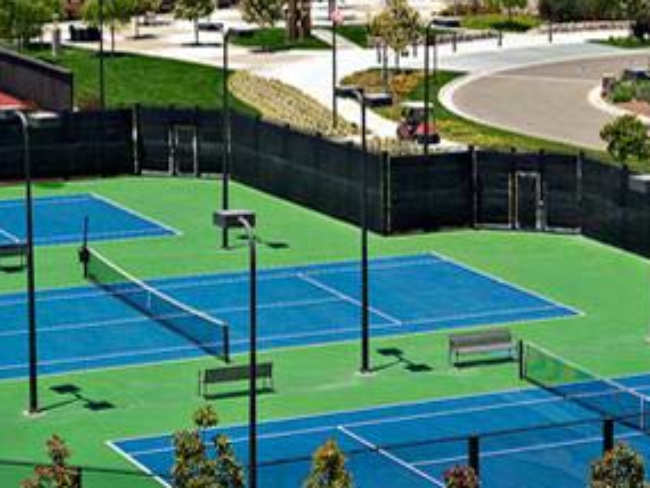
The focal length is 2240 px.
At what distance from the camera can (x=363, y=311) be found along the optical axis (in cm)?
4136

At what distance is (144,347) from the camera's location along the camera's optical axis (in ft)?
144

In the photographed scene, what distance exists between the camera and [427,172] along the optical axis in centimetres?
5507

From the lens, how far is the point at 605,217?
5268 centimetres

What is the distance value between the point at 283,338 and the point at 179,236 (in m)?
11.6

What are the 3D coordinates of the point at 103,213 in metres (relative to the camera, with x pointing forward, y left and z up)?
(59.17, 5.76, 0.82)

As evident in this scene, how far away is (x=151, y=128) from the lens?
6467 centimetres

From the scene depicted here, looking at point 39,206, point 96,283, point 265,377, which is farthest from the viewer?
point 39,206

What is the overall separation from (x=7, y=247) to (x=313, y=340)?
1016cm

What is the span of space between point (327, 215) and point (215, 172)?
730 cm

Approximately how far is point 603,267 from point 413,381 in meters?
11.0

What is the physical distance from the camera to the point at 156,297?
47451mm

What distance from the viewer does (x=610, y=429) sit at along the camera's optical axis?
30.3m

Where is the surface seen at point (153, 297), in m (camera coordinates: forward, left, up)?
(47.58, 3.58, -1.12)

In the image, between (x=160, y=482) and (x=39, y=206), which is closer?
(x=160, y=482)

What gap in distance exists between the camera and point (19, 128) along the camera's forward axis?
6410 cm

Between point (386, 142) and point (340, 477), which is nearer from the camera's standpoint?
point (340, 477)

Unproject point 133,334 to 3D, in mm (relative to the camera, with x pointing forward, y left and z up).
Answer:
(44961, 3782, -1776)

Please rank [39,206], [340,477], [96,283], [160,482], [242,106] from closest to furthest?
[340,477] → [160,482] → [96,283] → [39,206] → [242,106]

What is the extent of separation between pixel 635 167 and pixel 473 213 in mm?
5228

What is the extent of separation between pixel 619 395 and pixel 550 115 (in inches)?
1397

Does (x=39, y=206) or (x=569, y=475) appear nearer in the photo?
(x=569, y=475)

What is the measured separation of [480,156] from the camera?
5517cm
